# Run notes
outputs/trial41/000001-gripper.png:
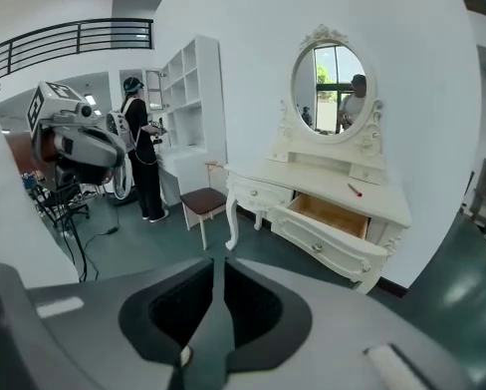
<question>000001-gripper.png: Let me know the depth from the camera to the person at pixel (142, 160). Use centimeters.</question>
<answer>approximately 122.3 cm</answer>
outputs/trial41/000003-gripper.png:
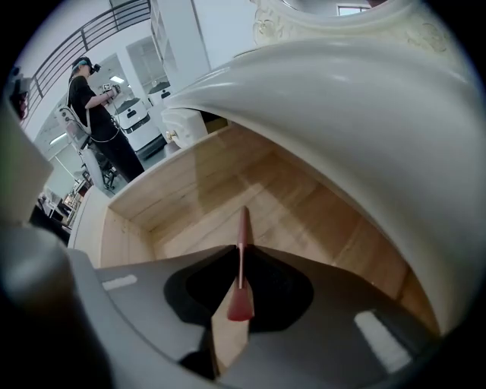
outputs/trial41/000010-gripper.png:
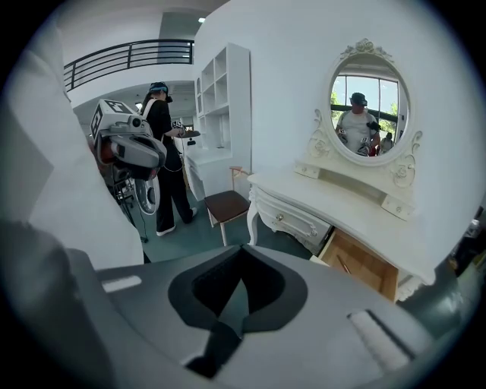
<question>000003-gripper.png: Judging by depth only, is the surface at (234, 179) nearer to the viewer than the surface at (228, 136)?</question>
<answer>no</answer>
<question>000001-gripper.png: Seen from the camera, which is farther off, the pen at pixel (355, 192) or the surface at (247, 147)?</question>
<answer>the surface at (247, 147)</answer>
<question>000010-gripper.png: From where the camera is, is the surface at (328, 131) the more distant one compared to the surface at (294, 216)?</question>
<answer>yes</answer>
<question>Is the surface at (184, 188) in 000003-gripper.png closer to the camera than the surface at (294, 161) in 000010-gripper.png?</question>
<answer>yes</answer>
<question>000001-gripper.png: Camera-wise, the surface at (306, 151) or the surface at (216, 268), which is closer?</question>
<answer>the surface at (306, 151)</answer>
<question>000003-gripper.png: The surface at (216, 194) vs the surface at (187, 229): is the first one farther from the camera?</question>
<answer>yes</answer>
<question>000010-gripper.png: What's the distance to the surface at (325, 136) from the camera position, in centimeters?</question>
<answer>approximately 58.1 cm</answer>
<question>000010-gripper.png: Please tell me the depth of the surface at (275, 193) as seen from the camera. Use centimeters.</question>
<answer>approximately 52.9 cm</answer>
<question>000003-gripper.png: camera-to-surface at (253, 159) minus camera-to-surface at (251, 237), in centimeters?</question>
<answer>approximately 5.2 cm</answer>
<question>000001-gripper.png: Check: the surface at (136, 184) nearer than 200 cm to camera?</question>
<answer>yes</answer>
